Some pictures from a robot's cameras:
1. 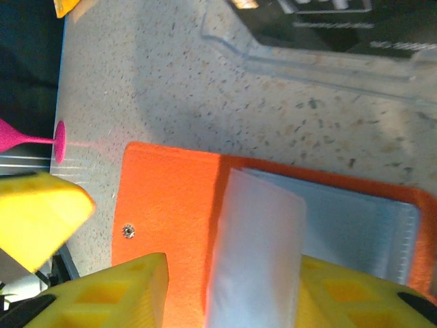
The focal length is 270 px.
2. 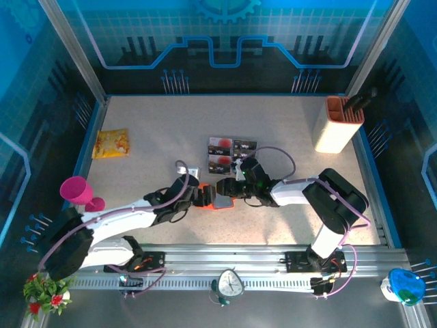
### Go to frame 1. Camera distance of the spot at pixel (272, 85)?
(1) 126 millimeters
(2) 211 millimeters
1

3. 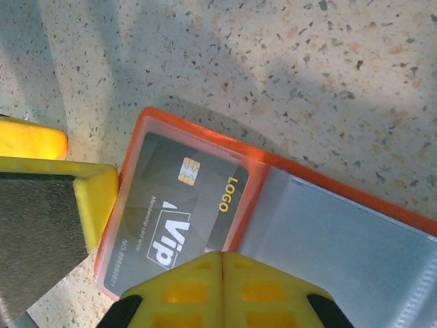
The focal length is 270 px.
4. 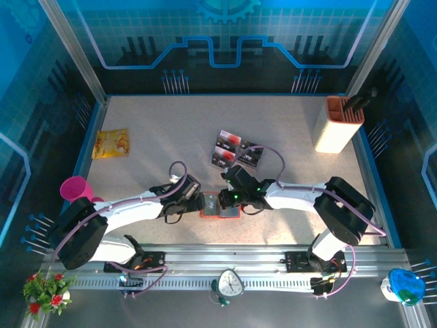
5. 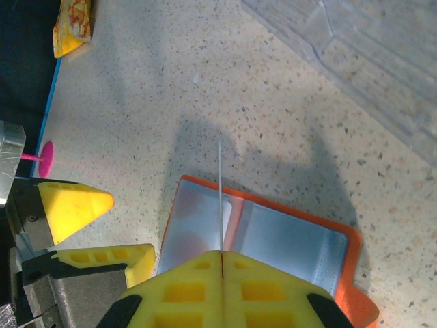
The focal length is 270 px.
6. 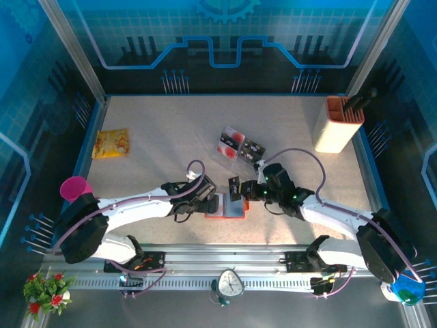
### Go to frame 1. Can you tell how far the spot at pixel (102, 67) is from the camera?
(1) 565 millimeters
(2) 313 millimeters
2

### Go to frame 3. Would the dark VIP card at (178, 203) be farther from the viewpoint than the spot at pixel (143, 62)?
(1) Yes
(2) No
2

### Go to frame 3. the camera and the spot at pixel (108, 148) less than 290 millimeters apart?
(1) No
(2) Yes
2

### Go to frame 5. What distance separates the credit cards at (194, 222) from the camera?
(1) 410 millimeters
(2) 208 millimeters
2

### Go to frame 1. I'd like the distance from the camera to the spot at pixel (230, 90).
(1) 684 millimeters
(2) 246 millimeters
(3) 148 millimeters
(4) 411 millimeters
3

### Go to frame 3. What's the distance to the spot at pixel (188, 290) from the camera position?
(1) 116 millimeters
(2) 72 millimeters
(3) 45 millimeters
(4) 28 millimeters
2

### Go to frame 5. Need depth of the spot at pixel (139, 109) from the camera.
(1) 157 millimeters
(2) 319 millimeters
2

